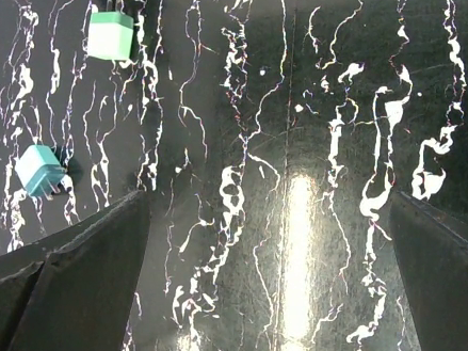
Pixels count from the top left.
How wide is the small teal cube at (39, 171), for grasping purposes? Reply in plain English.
Just about 4.6 centimetres.
